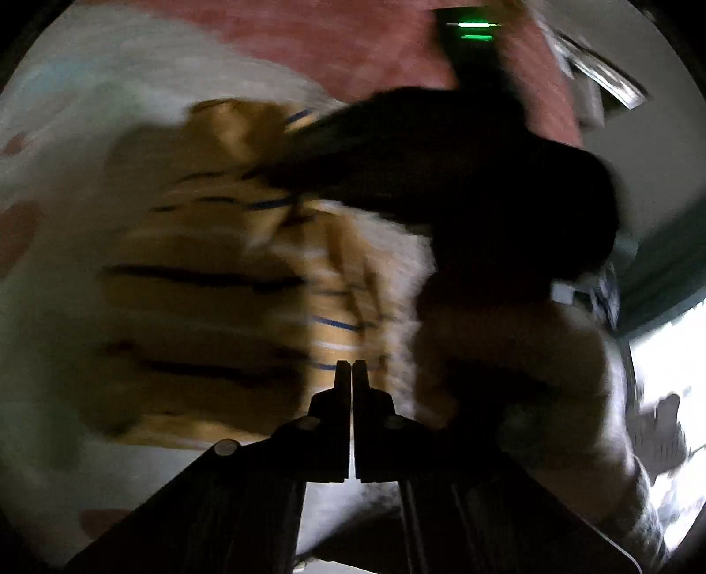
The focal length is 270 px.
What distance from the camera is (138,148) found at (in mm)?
163

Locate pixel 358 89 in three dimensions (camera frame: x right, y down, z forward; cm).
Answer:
(1.1, -28.6, 29.8)

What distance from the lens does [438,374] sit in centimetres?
8.2

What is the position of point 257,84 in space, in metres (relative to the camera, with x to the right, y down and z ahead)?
(-0.117, -0.266, 0.250)

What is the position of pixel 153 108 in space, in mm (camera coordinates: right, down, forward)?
(-218, -205, 184)

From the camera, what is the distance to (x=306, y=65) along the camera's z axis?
0.872 feet

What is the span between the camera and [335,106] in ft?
1.016

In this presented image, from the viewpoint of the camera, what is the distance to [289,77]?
268mm

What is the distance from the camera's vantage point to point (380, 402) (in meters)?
0.092

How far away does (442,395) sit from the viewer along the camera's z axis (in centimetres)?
8.1

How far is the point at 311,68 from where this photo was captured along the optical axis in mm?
270

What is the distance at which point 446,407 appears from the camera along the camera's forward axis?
0.263 ft
